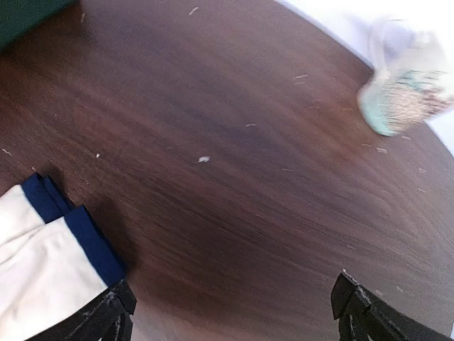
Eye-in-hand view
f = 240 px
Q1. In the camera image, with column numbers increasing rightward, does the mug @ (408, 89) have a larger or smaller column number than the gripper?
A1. larger

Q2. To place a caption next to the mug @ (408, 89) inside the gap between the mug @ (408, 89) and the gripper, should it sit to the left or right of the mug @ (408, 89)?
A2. left

